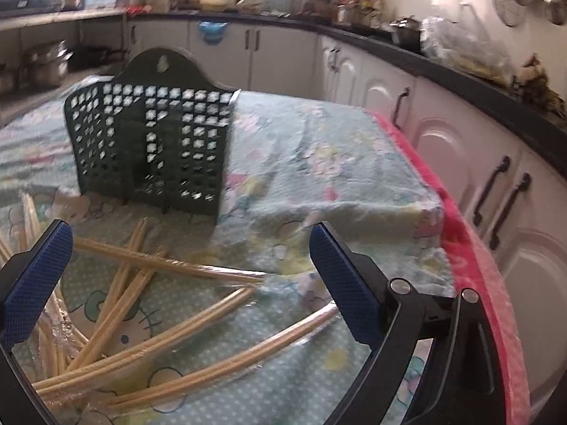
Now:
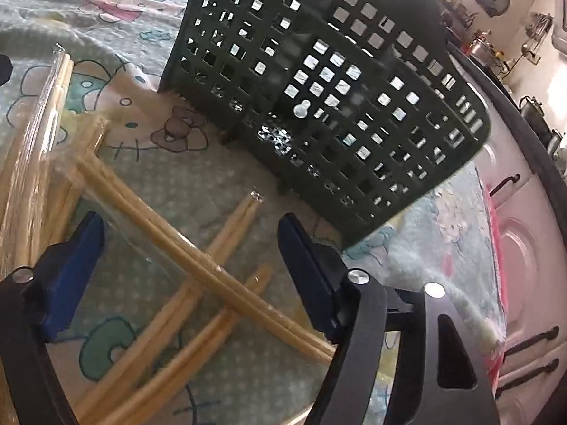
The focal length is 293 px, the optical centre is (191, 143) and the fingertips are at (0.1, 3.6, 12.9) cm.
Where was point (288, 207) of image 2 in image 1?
[170, 217]
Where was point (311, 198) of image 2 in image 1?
[182, 206]
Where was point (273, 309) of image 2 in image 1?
[172, 261]
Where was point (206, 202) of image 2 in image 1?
[121, 232]
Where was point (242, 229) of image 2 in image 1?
[141, 235]
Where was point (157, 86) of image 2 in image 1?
[79, 191]
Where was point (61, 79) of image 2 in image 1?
[31, 208]
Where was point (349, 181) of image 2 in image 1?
[202, 187]
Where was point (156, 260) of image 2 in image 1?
[105, 262]
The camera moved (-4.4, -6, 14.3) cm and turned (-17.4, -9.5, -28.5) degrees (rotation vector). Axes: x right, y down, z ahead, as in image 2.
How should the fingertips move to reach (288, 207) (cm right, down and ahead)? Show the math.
Match in image 1: (170, 217)
Lens distortion: small
With the camera's turn undone = (170, 217) rotated by (17.4, 9.5, 28.5) degrees = (207, 123)
Disparity in y = 123 - 207 = -84 px
Pixels from centre = 123 - 143 = -20 px
Depth = (focal length × move down - pixels from centre × move ahead) / disparity = (293 × (-6) - (-20) × 14.3) / (-84) = (-1758 - (-286)) / (-84) = -1472 / (-84) = 17.5 cm
Right of the camera ≈ 6.2 cm
Down from the camera ≈ 4.0 cm
Offset = (right, down, depth) - fingertips = (6.2, 4.0, 17.5) - (0.1, 3.6, 12.9) = (6.1, 0.4, 4.6) cm
Between the fingers? no
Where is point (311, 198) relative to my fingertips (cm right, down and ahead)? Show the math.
Match in image 1: (182, 206)
Lens distortion: too large to triangulate
Depth by eye ≈ 16.9 cm
Right of the camera ≈ 7.5 cm
Down from the camera ≈ 3.4 cm
Offset = (right, down, depth) - fingertips = (7.5, 3.4, 16.9) - (0.1, 3.6, 12.9) = (7.4, -0.2, 4.0) cm
Between the fingers? no
